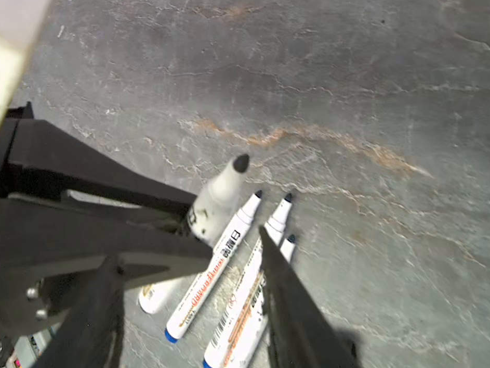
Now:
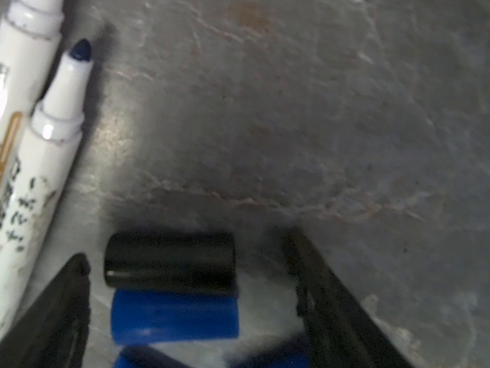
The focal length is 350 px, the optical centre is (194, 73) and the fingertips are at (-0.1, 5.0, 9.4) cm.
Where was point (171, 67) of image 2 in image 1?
[325, 252]
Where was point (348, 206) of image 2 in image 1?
[414, 342]
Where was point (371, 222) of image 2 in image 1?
[428, 355]
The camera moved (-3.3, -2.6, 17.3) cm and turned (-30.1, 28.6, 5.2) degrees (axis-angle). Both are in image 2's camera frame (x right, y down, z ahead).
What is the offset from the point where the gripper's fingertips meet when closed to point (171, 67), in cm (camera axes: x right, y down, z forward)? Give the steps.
In image 1: (325, 252)
Lens distortion: small, but non-square pixels can throw off triangulation
Depth ≈ 9.0 cm
Right of the camera = (x − centre x) × depth / focal length = (171 − 194) × 9.0 / 350 = -0.6 cm
Down from the camera = (y − centre y) × depth / focal length = (67 − 73) × 9.0 / 350 = -0.2 cm
From the fingertips = (right, down, depth) − fingertips = (-0.6, -0.2, 9.0) − (-0.1, 5.0, 9.4) = (-0.5, -5.2, -0.4) cm
If I closed now, would that point be between the fingertips? no
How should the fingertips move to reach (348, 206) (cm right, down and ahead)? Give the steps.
In image 1: (414, 342)
Lens distortion: small
With the camera's turn undone = (414, 342) rotated by (30.1, -28.6, -5.2) degrees = (204, 92)
Disparity in x = 204 − 348 = -144 px
Pixels from centre = 204 − 194 = 10 px
Depth = (focal length × move right − pixels from centre × move ahead) / disparity = (350 × (-3.3) − 10 × 17.3) / (-144) = (-1155 − 173) / (-144) = -1328 / (-144) = 9.2 cm
Right of the camera ≈ 4.1 cm
Down from the camera ≈ 3.3 cm
From the fingertips = (right, down, depth) − fingertips = (4.1, 3.3, 9.2) − (-0.1, 5.0, 9.4) = (4.2, -1.7, -0.2) cm
If I closed now, would that point be between the fingertips? maybe
